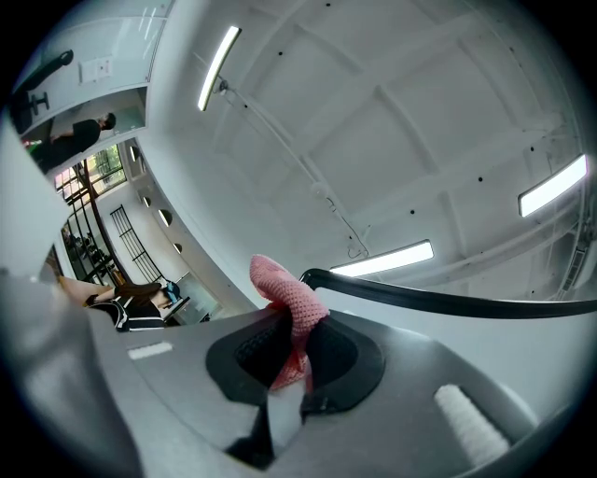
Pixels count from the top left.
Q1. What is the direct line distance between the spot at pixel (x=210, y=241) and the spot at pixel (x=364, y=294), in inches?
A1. Roughly 98.9 inches

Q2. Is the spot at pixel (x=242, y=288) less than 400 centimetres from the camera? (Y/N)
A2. Y

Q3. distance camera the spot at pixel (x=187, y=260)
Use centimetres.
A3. Roughly 543.0 centimetres

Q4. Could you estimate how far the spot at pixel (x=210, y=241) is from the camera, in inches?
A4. Roughly 83.3 inches

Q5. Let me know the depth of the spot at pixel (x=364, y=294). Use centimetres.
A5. Roughly 13.1 centimetres

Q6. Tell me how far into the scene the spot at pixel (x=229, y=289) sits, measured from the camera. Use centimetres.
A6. Roughly 541.3 centimetres

